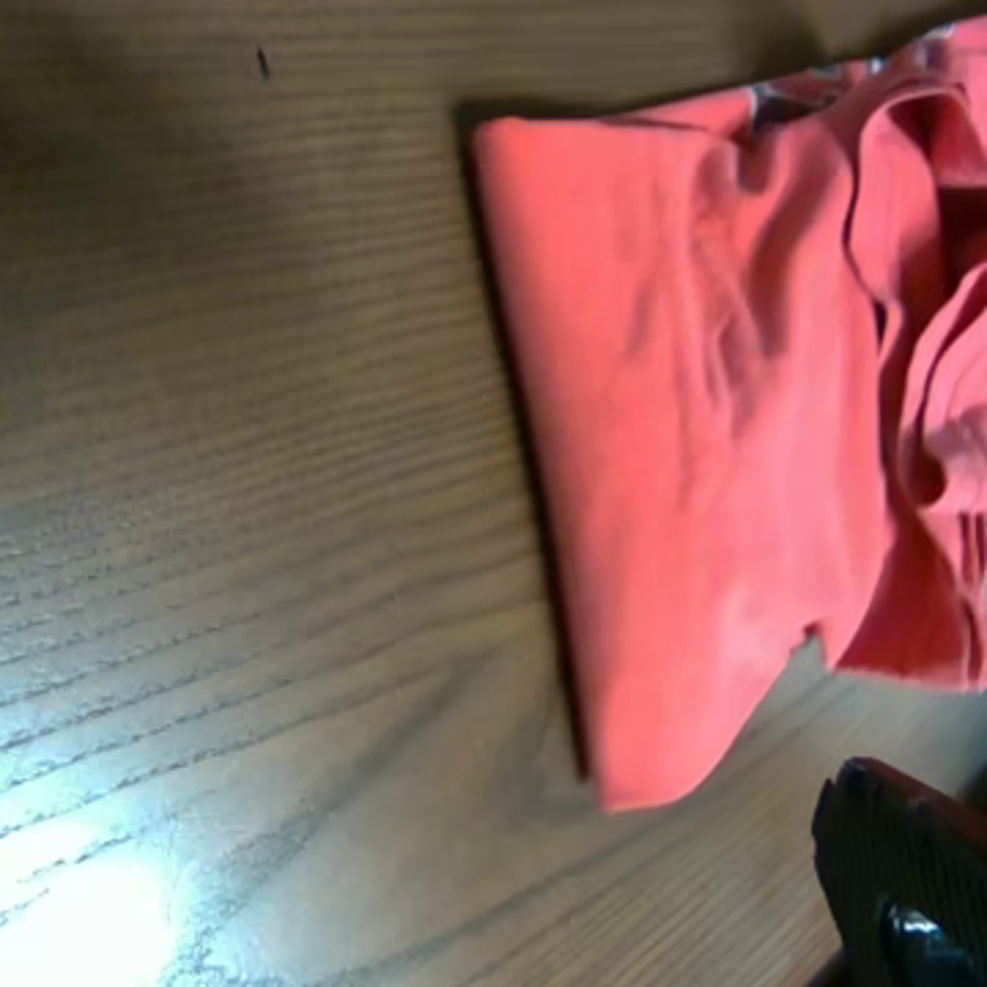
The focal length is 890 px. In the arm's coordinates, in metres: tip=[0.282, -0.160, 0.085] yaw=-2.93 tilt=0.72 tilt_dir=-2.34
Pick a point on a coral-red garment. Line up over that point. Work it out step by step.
Coral-red garment: at (793, 250)
Going straight down, the gripper lands at: (104, 632)
Offset right in the picture ≈ 0.181 m
Offset up in the picture ≈ 0.089 m
Picture right, in the arm's axes = (cos(yaw), sin(yaw)) = (cos(-2.93), sin(-2.93)) = (-0.978, -0.210)
Picture up, in the arm's axes = (-sin(yaw), cos(yaw)) = (0.210, -0.978)
Move = offset right × picture right + offset up × picture up = 0.181 × (-0.978, -0.210) + 0.089 × (0.210, -0.978) = (-0.158, -0.125) m
Goal = tip + move = (0.282, -0.160) + (-0.158, -0.125) = (0.124, -0.285) m
Length of the move = √((-0.158)² + (-0.125)²) = 0.201 m
Lined up to begin with (within 0.02 m)? 0.201 ≥ 0.02, so no
